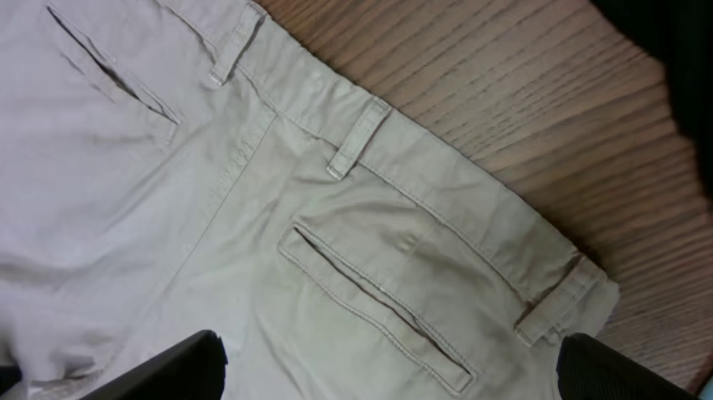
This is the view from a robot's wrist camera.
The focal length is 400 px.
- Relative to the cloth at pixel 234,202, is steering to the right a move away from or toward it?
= away from
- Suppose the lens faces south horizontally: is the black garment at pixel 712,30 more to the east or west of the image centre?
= west
